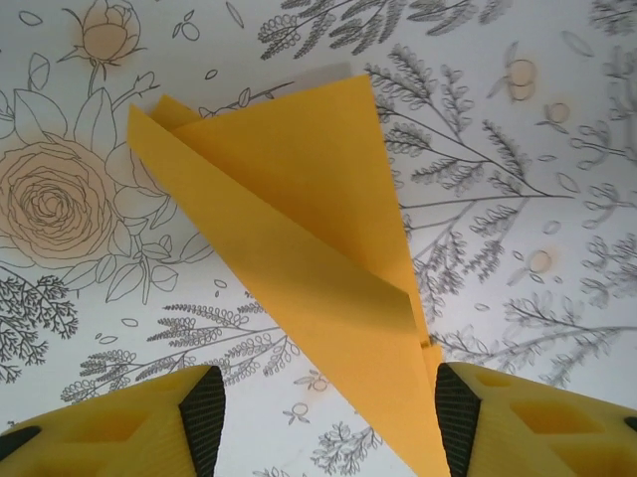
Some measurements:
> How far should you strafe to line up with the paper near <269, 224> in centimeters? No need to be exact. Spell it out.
two centimetres to the left
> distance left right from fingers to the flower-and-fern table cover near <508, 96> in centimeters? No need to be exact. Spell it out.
six centimetres to the right
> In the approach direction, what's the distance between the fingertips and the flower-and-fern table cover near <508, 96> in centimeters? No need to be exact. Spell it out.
seven centimetres
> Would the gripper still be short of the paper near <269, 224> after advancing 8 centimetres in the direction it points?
no
